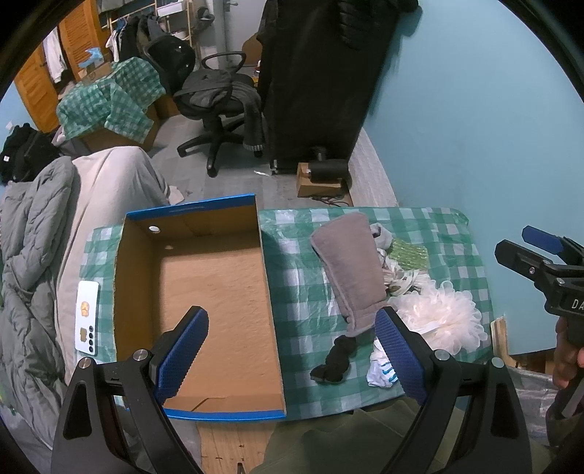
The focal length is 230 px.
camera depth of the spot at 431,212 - 48.5 centimeters
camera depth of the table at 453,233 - 46.2 centimeters
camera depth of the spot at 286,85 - 78.2 centimeters
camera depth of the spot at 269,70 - 77.5 centimeters
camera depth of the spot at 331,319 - 37.0 centimeters
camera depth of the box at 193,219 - 35.0 centimeters
